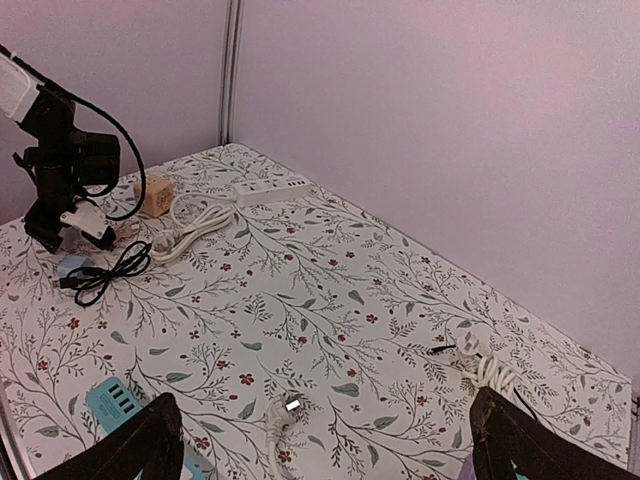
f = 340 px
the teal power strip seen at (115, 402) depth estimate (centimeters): 28.3
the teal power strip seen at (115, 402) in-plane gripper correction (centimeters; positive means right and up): (-21.5, -18.8)
